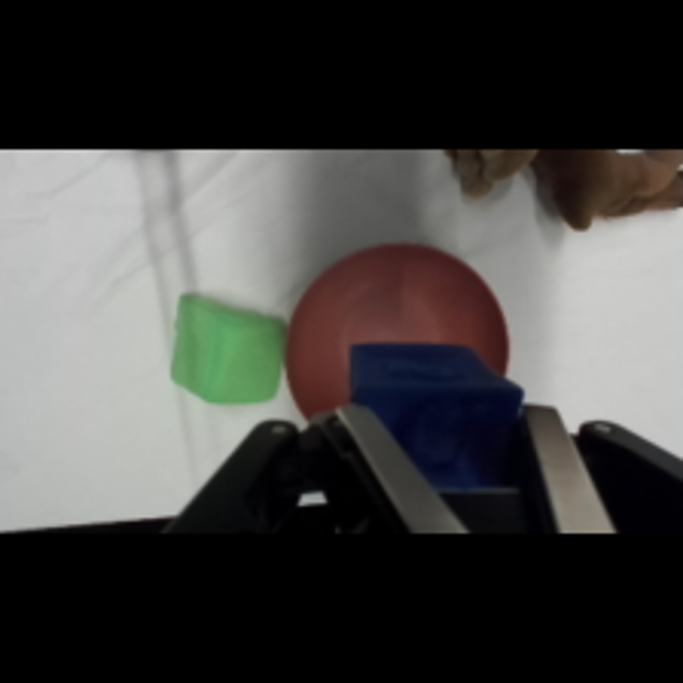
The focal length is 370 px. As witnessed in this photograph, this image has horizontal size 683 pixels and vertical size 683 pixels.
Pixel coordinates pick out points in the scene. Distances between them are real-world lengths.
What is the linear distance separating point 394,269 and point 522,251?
123 mm

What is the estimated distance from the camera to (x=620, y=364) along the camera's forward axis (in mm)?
359

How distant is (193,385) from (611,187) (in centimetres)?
36.2

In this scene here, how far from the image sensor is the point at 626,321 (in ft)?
1.144

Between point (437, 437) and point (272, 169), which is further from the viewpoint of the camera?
point (272, 169)

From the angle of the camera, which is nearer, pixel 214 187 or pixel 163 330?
pixel 214 187

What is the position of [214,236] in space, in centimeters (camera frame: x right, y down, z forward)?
(-11.2, -9.6, 32.3)

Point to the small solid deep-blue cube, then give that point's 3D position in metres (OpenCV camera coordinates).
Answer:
(434, 410), at (0.029, 0.020, 0.118)

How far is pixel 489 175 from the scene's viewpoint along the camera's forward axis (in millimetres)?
280

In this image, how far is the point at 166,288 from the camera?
13.06 inches

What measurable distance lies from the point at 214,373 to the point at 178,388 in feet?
0.238

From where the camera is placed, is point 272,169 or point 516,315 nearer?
point 272,169

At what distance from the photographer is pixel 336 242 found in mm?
326

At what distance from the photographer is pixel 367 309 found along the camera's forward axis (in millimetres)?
332

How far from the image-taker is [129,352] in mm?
344

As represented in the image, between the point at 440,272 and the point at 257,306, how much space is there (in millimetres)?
163

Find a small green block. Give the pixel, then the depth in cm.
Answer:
(227, 349), 30.0 cm

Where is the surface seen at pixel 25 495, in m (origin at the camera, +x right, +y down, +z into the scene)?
(-0.323, 0.152, 0.375)

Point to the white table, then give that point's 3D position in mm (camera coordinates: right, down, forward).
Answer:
(92, 275), at (-223, -63, 328)

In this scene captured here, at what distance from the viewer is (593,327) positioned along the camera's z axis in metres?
0.349
